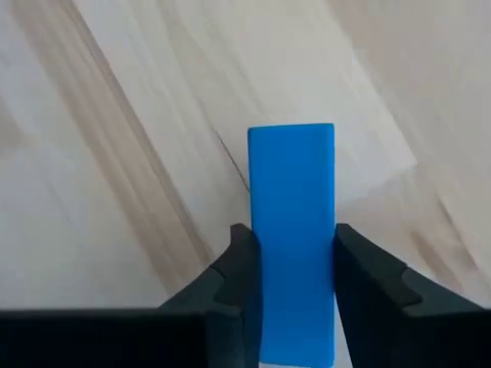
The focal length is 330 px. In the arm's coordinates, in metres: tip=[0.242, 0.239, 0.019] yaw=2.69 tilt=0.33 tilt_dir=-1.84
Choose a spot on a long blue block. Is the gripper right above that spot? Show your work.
Long blue block: at (288, 148)
Where the gripper would land: (301, 239)
Offset right in the image ≈ -0.004 m
Offset up in the image ≈ 0.029 m
Image right, in the arm's axes = (cos(yaw), sin(yaw)) = (cos(2.69), sin(2.69)) = (-0.900, 0.436)
Image up, in the arm's axes = (-sin(yaw), cos(yaw)) = (-0.436, -0.900)
Move = offset right * image right + offset up * image up = -0.004 * (-0.900, 0.436) + 0.029 * (-0.436, -0.900) = (-0.009, -0.028) m
Target = tip + move = (0.242, 0.239) + (-0.009, -0.028) = (0.233, 0.211) m
Length of the move = sqrt((-0.009)^2 + (-0.028)^2) = 0.029 m
Lined up (within 0.02 m)? 0.029 >= 0.02, so no
